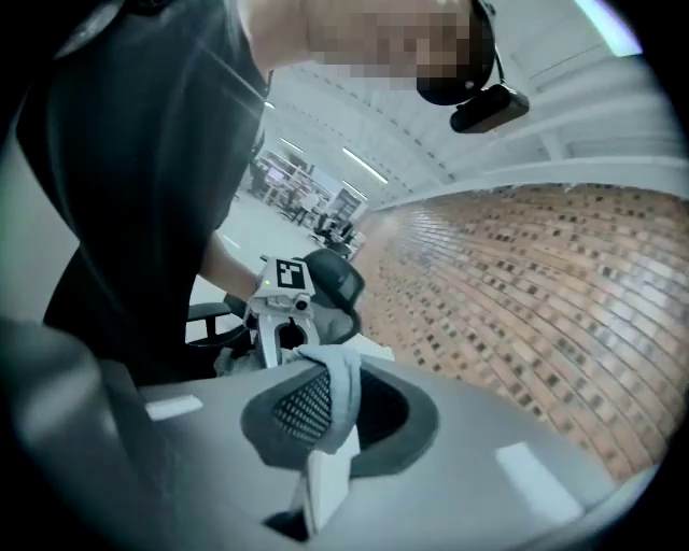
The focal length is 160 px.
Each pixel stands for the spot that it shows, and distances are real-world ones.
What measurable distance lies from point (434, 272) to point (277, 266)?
1.294m

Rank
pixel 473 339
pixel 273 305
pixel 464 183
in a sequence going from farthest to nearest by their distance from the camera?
pixel 464 183, pixel 473 339, pixel 273 305

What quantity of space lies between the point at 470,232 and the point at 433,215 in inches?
33.95

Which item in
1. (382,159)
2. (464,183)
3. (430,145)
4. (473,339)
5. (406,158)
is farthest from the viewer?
(382,159)

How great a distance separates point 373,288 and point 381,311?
0.524 meters

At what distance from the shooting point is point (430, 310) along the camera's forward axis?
1039 mm

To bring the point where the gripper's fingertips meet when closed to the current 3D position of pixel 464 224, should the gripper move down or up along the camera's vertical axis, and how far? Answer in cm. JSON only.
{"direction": "up", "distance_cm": 49.8}

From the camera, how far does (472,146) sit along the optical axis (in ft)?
4.223

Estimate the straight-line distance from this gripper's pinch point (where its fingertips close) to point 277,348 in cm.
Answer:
13.2

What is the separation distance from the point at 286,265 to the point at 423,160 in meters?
2.789

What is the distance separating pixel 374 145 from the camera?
2862mm

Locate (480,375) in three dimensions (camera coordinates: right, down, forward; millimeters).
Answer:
(592, 438, 519)

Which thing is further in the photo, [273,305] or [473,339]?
[473,339]

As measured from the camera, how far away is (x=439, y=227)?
1.565m

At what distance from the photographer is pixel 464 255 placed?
1039 millimetres

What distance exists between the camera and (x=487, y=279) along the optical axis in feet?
2.530

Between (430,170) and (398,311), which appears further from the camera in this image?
(430,170)

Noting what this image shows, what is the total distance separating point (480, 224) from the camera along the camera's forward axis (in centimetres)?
104.4

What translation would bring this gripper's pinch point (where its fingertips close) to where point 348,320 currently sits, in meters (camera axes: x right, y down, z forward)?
(0.024, 0.151, 0.604)

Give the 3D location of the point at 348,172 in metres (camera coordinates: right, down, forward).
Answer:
(0.116, -3.132, 4.553)

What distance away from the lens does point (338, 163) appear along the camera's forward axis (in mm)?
4450

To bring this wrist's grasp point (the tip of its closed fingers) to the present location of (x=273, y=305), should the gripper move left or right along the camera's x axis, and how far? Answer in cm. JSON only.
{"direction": "left", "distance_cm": 9.9}

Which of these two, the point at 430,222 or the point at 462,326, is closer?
the point at 462,326

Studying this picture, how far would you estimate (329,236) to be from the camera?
189.31 inches

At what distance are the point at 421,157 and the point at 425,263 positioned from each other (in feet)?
5.983

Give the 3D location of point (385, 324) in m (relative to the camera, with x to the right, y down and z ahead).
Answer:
(0.360, 0.436, 1.364)

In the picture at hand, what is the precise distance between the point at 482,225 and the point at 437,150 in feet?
5.270
